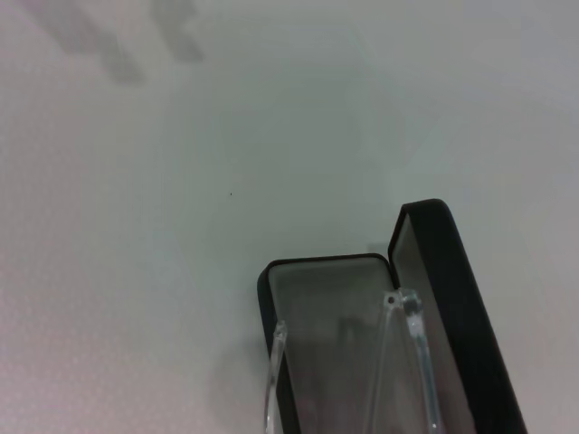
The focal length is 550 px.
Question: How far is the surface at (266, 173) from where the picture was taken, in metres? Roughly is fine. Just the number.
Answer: 0.28

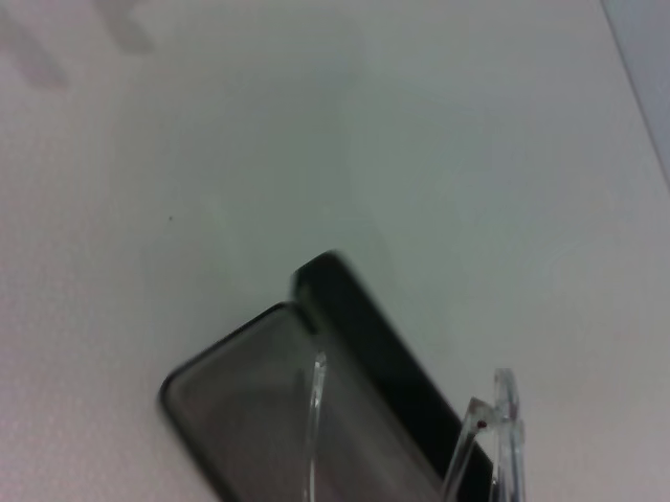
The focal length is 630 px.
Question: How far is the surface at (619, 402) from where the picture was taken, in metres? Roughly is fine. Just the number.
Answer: 0.34

